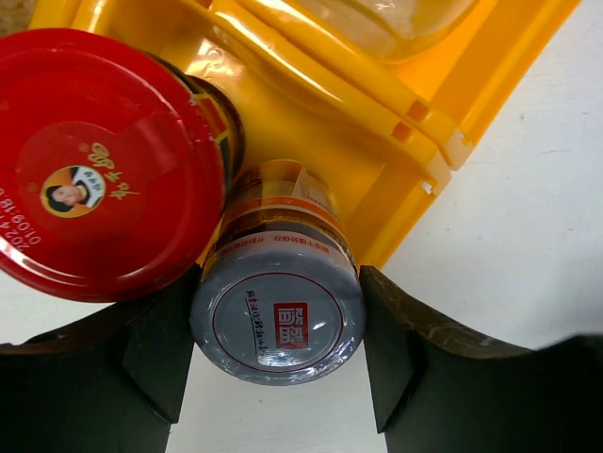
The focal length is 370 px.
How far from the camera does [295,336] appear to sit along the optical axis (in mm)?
116

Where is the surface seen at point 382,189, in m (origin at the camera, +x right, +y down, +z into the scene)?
(0.051, -0.024, 0.214)

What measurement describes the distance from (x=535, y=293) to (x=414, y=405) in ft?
0.798

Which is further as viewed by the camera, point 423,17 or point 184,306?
point 423,17

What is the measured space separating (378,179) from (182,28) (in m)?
0.135

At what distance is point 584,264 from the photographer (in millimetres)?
264

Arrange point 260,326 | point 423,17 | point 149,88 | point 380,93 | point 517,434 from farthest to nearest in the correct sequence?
point 423,17 > point 380,93 > point 260,326 > point 149,88 > point 517,434

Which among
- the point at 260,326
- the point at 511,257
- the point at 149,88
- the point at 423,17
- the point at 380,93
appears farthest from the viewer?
the point at 511,257

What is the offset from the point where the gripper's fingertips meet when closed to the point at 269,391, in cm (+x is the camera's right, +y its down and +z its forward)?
(-1.3, 10.4, 12.8)

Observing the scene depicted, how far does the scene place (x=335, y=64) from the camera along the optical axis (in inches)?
5.40

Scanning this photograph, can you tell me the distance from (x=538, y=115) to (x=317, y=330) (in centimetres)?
21.0

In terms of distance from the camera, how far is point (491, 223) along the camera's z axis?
0.248 metres

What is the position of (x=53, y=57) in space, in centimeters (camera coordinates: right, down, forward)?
(-5.0, -3.6, 7.5)

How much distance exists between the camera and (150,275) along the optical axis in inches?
3.74

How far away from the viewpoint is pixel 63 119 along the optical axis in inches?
3.15

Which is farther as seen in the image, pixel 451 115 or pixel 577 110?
pixel 577 110

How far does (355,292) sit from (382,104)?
2.98 inches

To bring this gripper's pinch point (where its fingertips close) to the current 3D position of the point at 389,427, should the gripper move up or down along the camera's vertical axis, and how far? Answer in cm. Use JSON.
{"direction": "down", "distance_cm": 3.7}

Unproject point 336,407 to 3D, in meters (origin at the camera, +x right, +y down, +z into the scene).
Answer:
(0.033, 0.138, 0.288)

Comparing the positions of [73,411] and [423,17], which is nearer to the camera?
[73,411]

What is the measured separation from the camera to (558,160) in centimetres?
23.8

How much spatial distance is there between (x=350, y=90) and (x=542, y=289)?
0.742 ft

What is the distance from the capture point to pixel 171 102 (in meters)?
0.080

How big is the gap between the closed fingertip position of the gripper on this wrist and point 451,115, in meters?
0.125

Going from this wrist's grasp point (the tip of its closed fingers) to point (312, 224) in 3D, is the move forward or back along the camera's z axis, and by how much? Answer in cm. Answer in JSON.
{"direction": "back", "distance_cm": 2.3}

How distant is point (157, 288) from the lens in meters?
0.101
